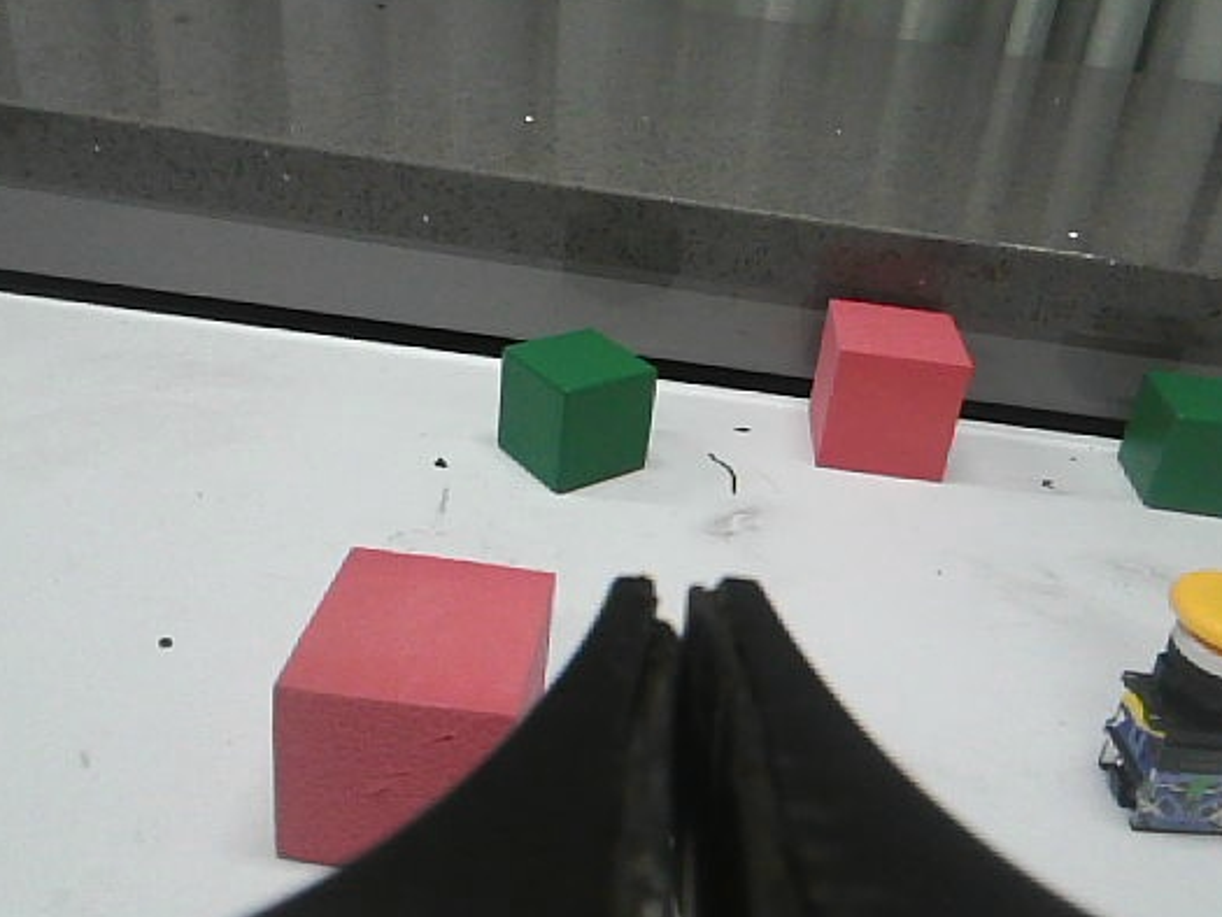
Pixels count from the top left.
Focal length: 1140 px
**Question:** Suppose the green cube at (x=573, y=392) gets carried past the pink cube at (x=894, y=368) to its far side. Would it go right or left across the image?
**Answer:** Right.

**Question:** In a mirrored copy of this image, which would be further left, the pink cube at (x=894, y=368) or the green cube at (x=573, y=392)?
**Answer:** The pink cube.

